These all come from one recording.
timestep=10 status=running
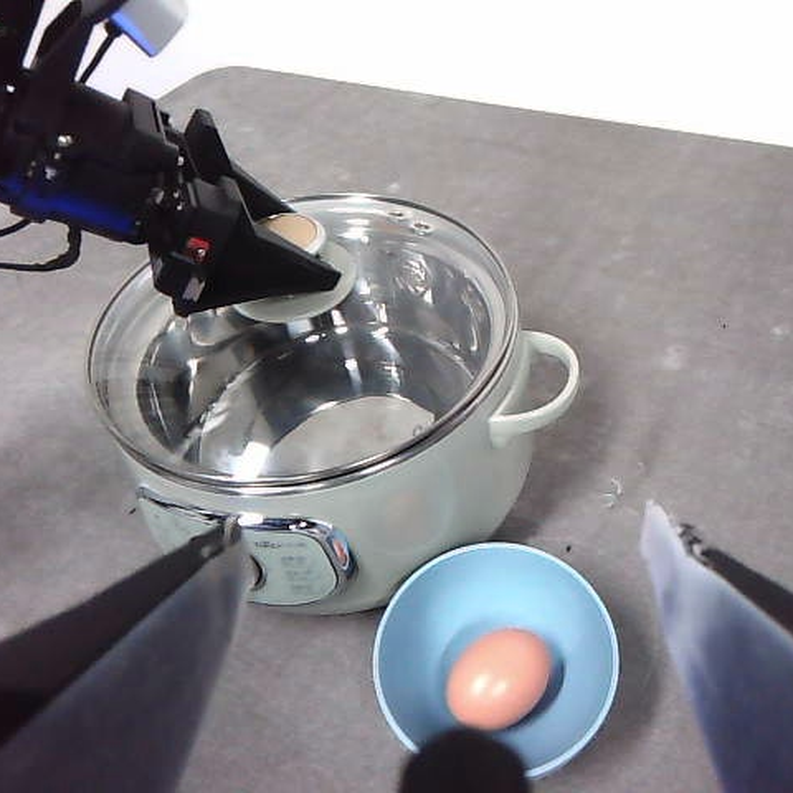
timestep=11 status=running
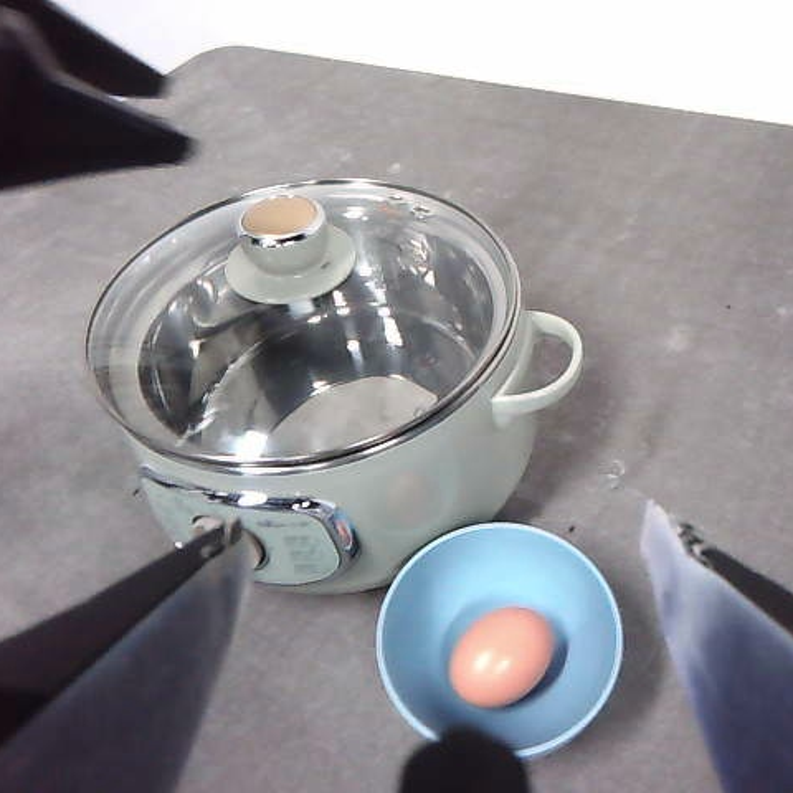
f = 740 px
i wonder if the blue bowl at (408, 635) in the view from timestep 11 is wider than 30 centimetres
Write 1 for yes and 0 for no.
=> 0
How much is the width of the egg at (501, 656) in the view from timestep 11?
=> It measures about 4.6 centimetres.
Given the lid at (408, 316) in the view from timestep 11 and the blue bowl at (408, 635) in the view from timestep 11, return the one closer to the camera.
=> Going with the blue bowl.
